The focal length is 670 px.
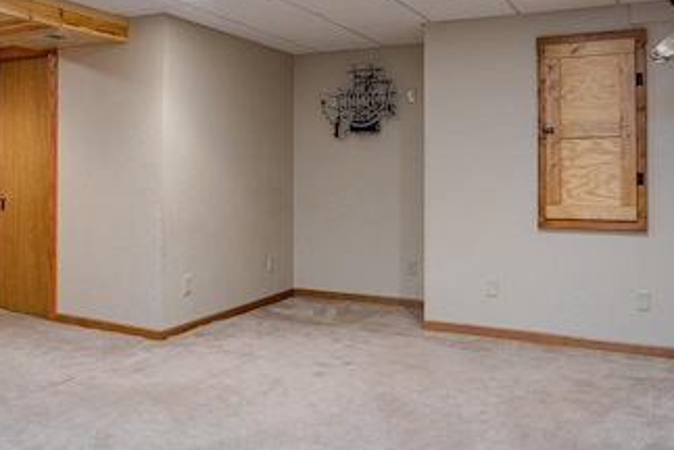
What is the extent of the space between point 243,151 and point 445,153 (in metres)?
1.74

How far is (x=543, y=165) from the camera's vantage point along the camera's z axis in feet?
15.7

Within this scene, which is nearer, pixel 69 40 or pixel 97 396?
pixel 97 396

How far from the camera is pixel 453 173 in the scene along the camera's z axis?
508 centimetres

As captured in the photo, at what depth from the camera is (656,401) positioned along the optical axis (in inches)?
147

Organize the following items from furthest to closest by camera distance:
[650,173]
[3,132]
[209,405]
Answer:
[3,132] → [650,173] → [209,405]

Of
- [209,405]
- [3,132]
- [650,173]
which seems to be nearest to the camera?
[209,405]

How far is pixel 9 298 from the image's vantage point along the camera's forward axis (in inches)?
222

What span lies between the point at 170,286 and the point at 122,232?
554mm

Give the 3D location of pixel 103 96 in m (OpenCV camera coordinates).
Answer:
(-1.78, -0.98, 4.99)

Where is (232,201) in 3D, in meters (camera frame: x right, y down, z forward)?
(-0.88, -0.21, 5.60)

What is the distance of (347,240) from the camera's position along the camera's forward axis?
20.7ft

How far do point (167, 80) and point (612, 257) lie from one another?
335 cm

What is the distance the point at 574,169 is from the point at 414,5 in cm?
160

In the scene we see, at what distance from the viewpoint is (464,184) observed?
5057 mm

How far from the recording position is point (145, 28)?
4769mm

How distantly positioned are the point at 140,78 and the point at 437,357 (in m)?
2.88

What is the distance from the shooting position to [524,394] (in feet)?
12.4

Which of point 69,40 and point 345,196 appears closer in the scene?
point 69,40

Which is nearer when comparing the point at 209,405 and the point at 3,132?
the point at 209,405

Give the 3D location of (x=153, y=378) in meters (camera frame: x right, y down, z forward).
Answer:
(-1.08, 0.89, 4.00)

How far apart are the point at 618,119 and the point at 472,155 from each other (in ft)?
3.34

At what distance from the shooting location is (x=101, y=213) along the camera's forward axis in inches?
199
